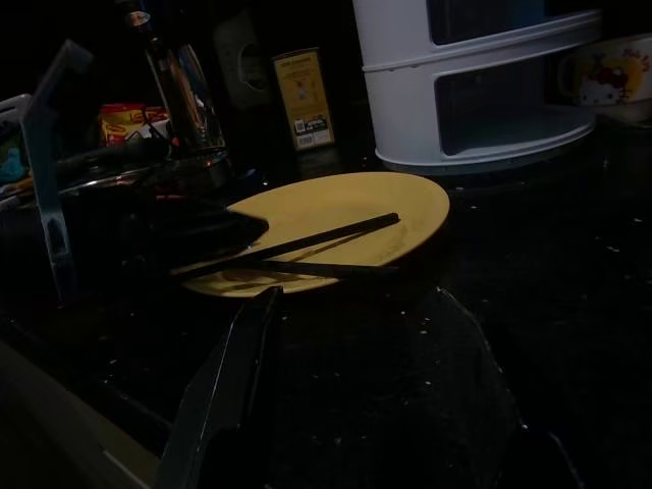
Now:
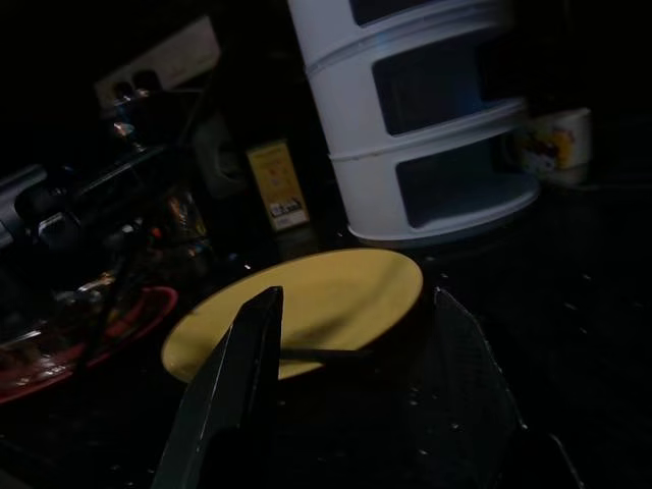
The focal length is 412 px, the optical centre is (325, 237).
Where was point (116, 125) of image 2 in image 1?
[132, 14]
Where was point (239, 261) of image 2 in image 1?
[257, 176]
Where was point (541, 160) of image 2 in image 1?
[603, 90]
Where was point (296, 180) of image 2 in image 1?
[324, 96]
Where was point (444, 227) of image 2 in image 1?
[480, 156]
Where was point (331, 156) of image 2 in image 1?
[364, 67]
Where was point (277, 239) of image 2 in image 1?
[298, 159]
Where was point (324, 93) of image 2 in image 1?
out of view
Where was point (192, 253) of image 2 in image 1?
[208, 163]
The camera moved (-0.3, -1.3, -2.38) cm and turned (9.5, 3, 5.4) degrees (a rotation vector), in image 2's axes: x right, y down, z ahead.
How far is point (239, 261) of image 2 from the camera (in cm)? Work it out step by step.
Same point in image 1: (257, 176)
Lens distortion: small
Without the rotation = (257, 176) rotated by (-9.5, -3, -5.4) degrees = (233, 252)
Disparity in y = 252 - 261 = -9 px, too small to triangulate
Depth by eye ≈ 59.1 cm
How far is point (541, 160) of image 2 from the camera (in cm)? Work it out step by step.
Same point in image 1: (603, 90)
Lens distortion: small
Without the rotation = (603, 90) rotated by (-9.5, -3, -5.4) degrees = (550, 144)
Disparity in y = 144 - 160 = -16 px
Pixels from centre = 144 - 237 = -93 px
Depth = (focal length · move down - pixels from centre · move ahead) / disparity = (412 · (-1.3) - (-93) · (-2.38)) / (-16) = (-535.6 - 221.34) / (-16) = -756.94 / (-16) = 47.3 cm
